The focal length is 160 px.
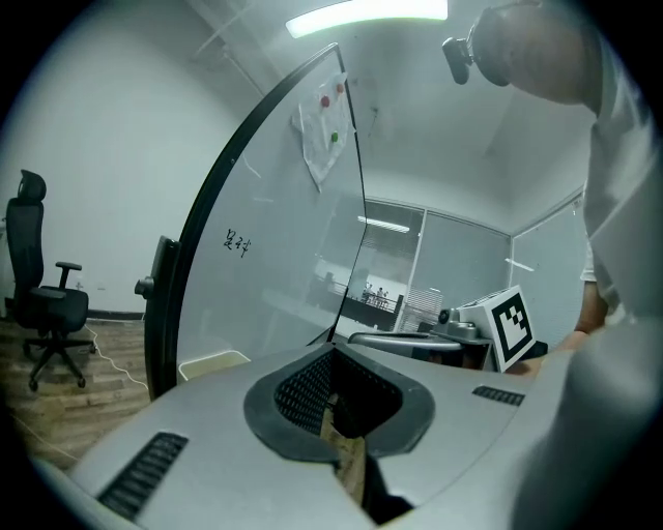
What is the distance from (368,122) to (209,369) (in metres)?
3.028

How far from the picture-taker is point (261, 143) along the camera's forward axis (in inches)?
7.16

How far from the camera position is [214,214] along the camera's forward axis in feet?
0.531

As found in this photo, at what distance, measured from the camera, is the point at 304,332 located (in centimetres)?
59.9

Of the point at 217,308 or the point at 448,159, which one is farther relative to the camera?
the point at 448,159

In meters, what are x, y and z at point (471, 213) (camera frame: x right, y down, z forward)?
(1.818, -0.675, 1.561)

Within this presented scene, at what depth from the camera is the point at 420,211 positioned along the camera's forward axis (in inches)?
70.89

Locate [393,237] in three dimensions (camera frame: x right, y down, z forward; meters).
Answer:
(0.783, -0.358, 1.877)

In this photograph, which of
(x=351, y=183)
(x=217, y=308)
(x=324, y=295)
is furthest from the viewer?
(x=324, y=295)

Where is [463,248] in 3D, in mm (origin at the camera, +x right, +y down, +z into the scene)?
(1624, -208, 1576)

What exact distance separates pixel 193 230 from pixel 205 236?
0.018 metres

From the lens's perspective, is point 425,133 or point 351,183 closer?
point 351,183

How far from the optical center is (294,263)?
0.384 m

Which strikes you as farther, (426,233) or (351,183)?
(426,233)

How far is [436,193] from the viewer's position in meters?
1.737

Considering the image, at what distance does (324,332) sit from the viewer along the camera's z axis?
979 mm

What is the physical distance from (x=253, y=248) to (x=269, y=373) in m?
0.220

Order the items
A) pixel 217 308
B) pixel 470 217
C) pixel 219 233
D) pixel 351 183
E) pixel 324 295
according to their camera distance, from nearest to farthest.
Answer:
pixel 219 233 → pixel 217 308 → pixel 351 183 → pixel 324 295 → pixel 470 217

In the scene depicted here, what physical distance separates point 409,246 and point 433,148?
164.1cm

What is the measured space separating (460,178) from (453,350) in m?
2.618

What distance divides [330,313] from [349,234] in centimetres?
50.2

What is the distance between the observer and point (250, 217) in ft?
0.710

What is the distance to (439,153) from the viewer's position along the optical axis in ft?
5.708
